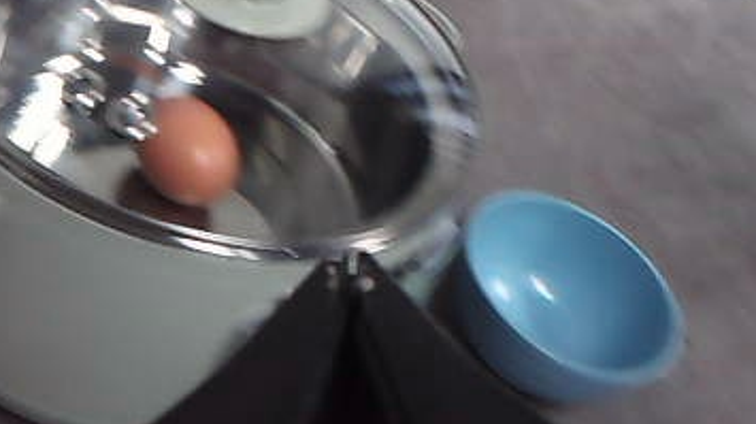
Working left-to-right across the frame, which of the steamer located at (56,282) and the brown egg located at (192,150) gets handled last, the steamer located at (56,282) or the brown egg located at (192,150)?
the brown egg
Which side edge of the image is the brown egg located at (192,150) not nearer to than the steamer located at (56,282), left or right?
left
